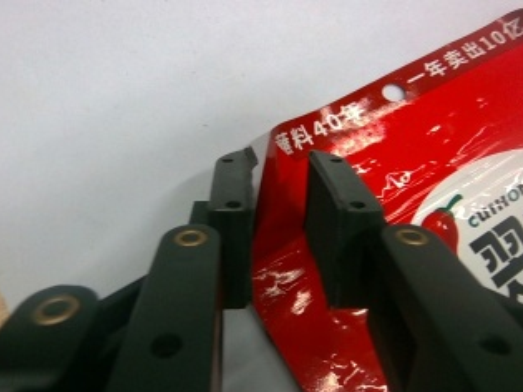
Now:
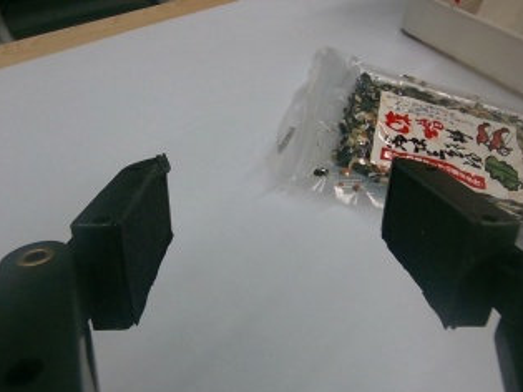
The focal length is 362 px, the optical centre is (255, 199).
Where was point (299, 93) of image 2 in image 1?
out of view
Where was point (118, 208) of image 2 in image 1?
on the gripper
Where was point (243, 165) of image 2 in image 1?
out of view
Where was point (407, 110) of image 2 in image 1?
out of view
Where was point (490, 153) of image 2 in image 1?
out of view
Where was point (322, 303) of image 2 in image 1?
out of view
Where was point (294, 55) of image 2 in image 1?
out of view
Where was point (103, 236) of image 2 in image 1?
on the gripper
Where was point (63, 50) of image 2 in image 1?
out of view
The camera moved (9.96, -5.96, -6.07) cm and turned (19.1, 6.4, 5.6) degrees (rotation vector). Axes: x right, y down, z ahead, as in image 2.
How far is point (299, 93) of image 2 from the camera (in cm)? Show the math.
Match in image 1: out of view, so can't triangulate
Depth ≈ 33.5 cm
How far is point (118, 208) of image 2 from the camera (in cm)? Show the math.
Match in image 1: it moves with the camera, so can't triangulate
Depth ≈ 7.9 cm
